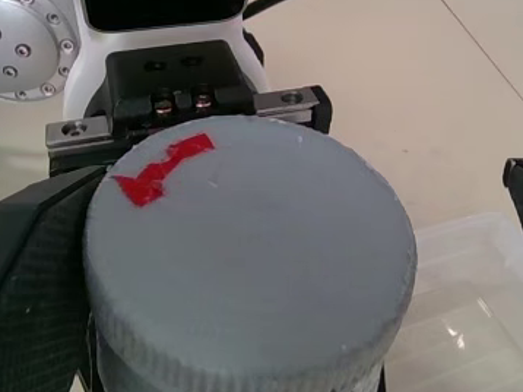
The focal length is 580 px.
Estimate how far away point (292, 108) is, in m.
0.159
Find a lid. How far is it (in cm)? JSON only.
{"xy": [253, 255], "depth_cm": 7.9}
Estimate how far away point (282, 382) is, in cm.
6.8
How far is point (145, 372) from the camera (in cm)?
7.2
